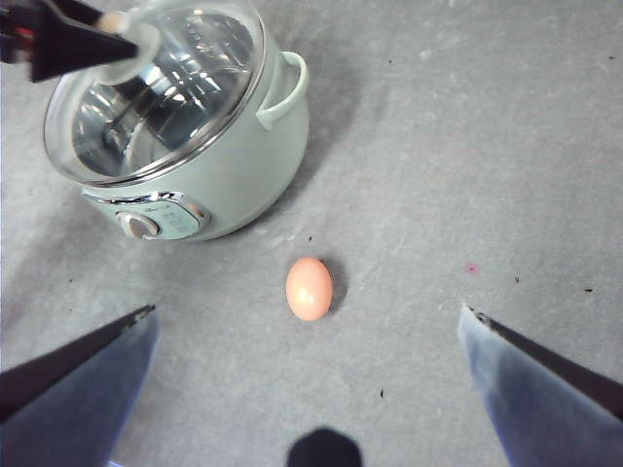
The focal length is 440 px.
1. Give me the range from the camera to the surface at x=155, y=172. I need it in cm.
roughly 36.0 centimeters
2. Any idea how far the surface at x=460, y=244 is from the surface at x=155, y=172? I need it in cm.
roughly 27.1 centimeters
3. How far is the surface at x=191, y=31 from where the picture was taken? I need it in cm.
roughly 45.1 centimeters
